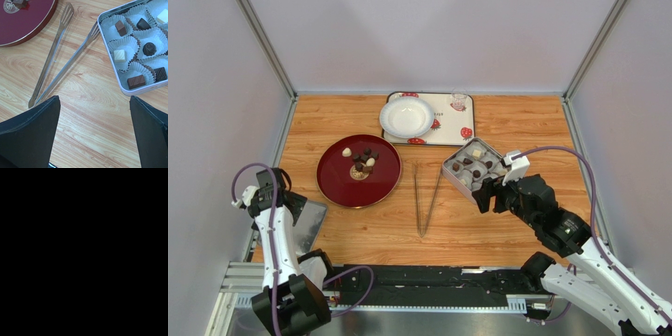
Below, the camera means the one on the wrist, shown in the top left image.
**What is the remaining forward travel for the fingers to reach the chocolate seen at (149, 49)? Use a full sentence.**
Ignoring sideways offset, the chocolate seen at (149, 49) is ahead of the fingertips along the approach axis by 0.17 metres.

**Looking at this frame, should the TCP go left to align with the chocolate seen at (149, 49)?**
No

